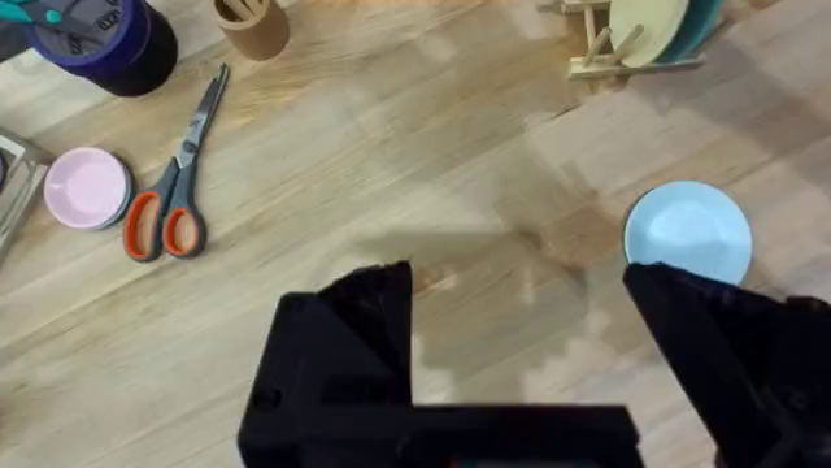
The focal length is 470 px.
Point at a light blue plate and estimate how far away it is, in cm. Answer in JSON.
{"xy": [688, 228], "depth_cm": 44.1}
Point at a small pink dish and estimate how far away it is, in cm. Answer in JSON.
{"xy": [87, 181], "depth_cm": 46.5}
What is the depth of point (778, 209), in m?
0.443
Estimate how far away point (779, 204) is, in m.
0.444
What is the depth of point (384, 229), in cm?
45.7
